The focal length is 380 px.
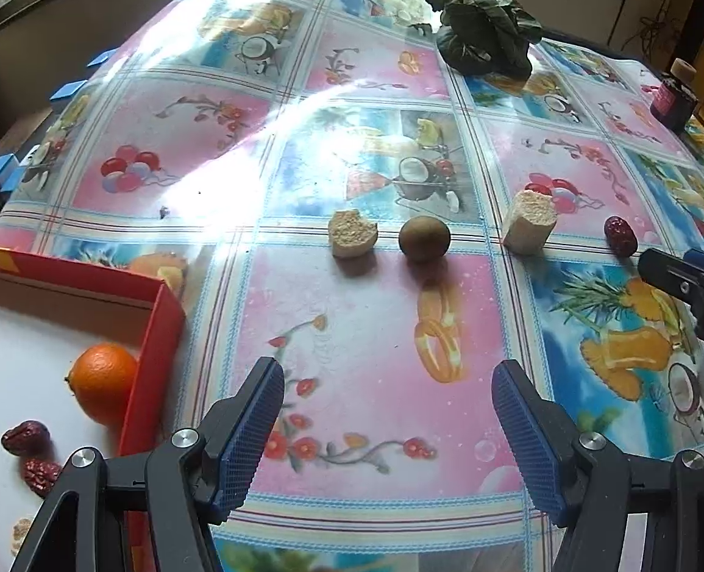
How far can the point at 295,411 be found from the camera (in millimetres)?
152

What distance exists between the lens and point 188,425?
0.481 feet

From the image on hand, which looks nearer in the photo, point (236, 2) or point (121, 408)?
point (121, 408)

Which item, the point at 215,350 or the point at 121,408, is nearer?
the point at 121,408

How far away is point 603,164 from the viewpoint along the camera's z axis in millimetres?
253

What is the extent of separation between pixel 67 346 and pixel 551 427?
0.214 m

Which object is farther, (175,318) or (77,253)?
(77,253)

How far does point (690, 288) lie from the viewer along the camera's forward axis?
0.119 m

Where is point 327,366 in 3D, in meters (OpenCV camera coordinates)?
(-0.011, 0.035, 0.164)

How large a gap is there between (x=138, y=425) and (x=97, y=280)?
0.260 ft

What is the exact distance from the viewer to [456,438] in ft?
0.477

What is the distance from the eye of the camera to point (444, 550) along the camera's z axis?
119mm

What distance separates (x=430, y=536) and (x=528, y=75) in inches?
16.98

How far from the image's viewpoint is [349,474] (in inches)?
5.43

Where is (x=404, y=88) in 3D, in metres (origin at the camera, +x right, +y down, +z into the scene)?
(0.044, -0.175, 0.298)

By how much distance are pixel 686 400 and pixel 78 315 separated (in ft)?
1.135

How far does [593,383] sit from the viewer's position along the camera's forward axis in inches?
6.15

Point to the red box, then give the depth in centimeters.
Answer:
(147, 359), 13.6 centimeters
